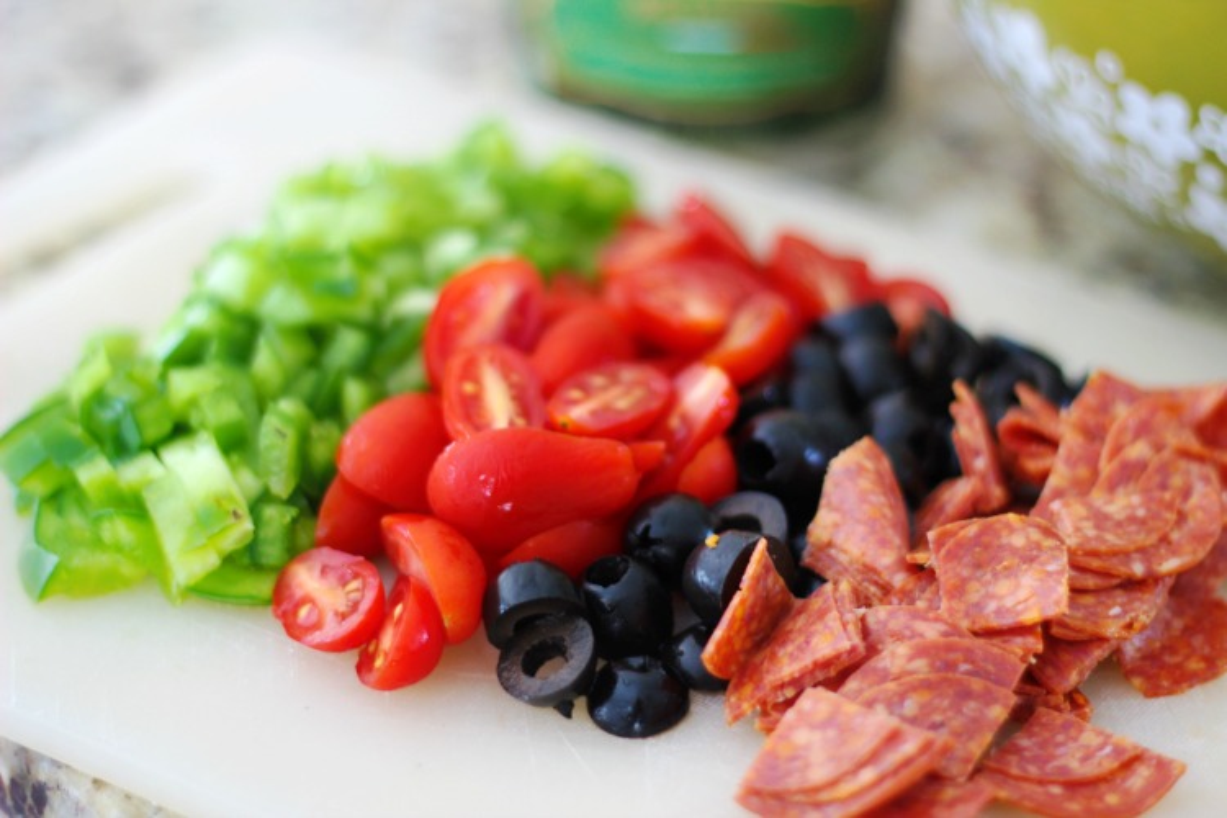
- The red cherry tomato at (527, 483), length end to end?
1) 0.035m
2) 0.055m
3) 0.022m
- 1
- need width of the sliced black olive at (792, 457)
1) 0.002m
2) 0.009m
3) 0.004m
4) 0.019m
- 4
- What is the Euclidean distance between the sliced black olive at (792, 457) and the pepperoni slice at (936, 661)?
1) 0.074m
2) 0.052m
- 2
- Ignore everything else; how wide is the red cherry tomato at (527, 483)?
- 0.018m
